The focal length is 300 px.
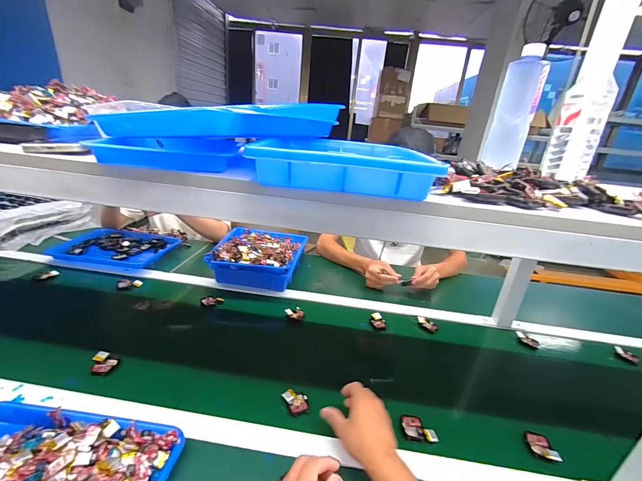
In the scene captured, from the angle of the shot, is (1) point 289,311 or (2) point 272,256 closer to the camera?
(1) point 289,311

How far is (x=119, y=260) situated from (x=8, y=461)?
627 millimetres

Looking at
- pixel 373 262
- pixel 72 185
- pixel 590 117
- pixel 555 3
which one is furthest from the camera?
pixel 555 3

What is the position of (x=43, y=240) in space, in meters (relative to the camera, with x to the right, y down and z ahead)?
(-0.948, -0.001, 1.019)

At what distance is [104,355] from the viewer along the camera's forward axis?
59.4 centimetres

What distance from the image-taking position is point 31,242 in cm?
100.2

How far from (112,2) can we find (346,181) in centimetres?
267.8

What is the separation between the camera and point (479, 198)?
354 millimetres

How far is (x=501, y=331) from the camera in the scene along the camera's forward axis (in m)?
0.80

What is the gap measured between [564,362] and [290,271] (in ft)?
2.50

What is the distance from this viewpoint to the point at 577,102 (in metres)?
0.52

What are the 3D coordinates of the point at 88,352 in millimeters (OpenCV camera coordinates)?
(-457, 220, 587)

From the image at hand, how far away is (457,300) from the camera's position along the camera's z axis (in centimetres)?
107.7

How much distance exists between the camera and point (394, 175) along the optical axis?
0.33 metres

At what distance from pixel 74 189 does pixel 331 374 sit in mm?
946

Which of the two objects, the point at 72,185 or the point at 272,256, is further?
the point at 272,256

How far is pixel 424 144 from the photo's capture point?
90.3cm

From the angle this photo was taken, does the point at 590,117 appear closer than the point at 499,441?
Yes

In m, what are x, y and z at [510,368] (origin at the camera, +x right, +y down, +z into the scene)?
(0.541, 0.366, 0.852)

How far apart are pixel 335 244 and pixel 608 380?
0.83 meters

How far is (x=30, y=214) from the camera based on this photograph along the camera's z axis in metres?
1.00

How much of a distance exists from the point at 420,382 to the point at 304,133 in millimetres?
947

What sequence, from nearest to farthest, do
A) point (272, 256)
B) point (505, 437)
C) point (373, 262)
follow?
point (505, 437) → point (272, 256) → point (373, 262)
